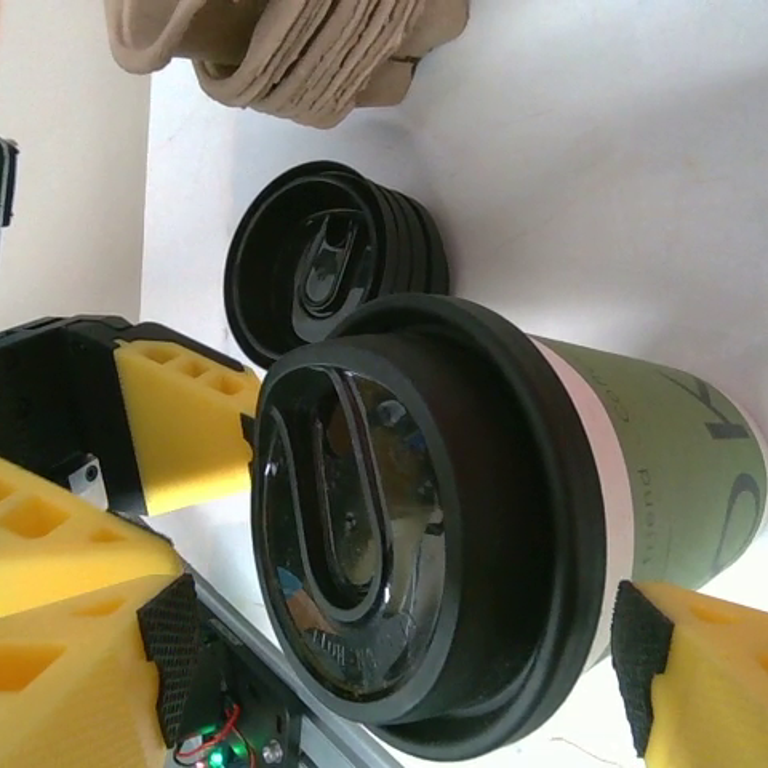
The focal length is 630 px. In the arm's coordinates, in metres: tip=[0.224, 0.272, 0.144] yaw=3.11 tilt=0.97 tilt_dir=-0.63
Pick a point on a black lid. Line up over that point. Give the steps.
Black lid: at (327, 240)
Where the gripper would land: (437, 600)
Gap right in the picture ≈ -0.157 m
Gap up in the picture ≈ 0.098 m
Picture right, in the arm's axes = (cos(yaw), sin(yaw)) = (cos(3.11), sin(3.11)) = (-1.000, 0.032)
Picture up, in the arm's axes = (-sin(yaw), cos(yaw)) = (-0.032, -1.000)
Move = gap right · picture right + gap up · picture up = -0.157 · (-1.000, 0.032) + 0.098 · (-0.032, -1.000) = (0.154, -0.103) m
New position = tip + move = (0.224, 0.272) + (0.154, -0.103) = (0.378, 0.169) m
Length of the move = √(0.154² + (-0.103)²) = 0.185 m
Lined up before moving (within 0.02 m)? 0.185 ≥ 0.02, so no
